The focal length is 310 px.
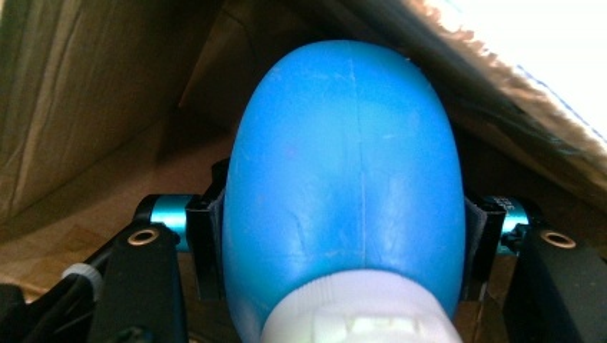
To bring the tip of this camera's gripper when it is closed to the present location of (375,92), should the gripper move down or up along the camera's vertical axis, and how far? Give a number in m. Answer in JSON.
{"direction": "up", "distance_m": 0.026}

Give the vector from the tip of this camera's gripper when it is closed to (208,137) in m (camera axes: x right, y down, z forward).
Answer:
(-0.071, -0.029, 0.085)

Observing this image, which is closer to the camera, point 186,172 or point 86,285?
point 86,285

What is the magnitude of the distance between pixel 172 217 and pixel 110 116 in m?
0.057

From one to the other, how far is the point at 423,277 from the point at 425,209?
0.014m

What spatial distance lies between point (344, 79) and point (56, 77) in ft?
0.220

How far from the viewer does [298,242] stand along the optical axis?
0.064m

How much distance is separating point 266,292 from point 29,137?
67 millimetres

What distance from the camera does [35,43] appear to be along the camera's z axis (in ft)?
0.199

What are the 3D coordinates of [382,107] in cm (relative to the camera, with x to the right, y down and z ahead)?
(1.8, -1.5, 7.0)

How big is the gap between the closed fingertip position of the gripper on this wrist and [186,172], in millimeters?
79

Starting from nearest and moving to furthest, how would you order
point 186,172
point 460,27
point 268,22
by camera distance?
point 460,27, point 186,172, point 268,22

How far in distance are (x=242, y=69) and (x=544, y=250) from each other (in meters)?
0.186

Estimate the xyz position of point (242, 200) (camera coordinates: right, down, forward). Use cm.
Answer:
(-1.4, 0.7, 7.1)

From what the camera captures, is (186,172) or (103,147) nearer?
(103,147)

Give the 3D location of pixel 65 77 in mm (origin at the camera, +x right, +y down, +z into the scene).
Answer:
(-58, -23, 75)

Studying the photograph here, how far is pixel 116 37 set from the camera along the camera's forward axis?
0.291ft

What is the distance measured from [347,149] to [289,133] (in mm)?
13

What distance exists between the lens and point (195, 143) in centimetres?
18.3

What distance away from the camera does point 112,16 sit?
0.081m

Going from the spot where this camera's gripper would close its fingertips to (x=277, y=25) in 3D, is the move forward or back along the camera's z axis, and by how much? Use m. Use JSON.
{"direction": "forward", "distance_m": 0.080}

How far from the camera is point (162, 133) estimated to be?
0.550 ft

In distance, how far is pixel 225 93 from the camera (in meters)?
0.210

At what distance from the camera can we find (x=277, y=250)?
0.064m

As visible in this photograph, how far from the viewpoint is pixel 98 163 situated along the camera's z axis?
11.9 cm

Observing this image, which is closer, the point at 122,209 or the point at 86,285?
the point at 86,285

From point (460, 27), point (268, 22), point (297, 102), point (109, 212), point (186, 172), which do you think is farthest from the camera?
point (268, 22)
